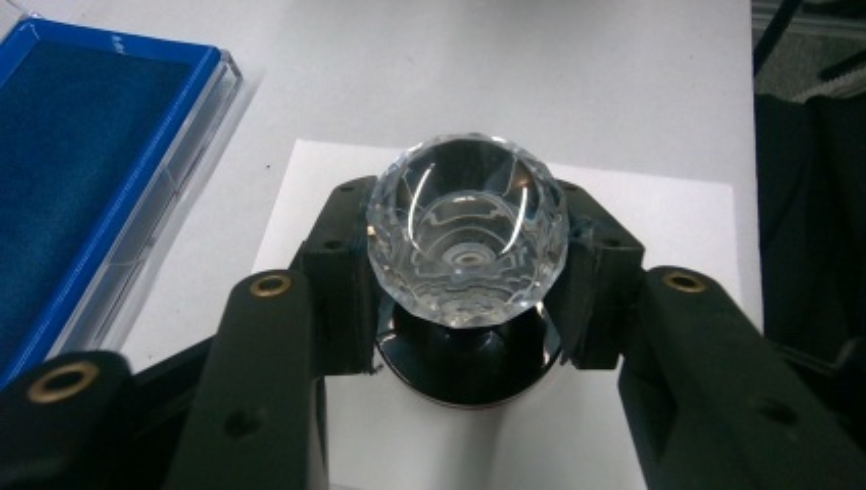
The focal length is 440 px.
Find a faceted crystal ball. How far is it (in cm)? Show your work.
Position in the image: (466, 213)
Edge pixels: (368, 231), (566, 231)
Apparent size = 566 - 368 = 198 px
Physical size ≈ 4.1 cm
Distance = focal length · physical size / apparent size = 440 · 4.1 / 198 = 9.1 cm
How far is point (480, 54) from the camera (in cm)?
17.0
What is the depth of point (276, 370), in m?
0.058
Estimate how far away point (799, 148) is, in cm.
22.0
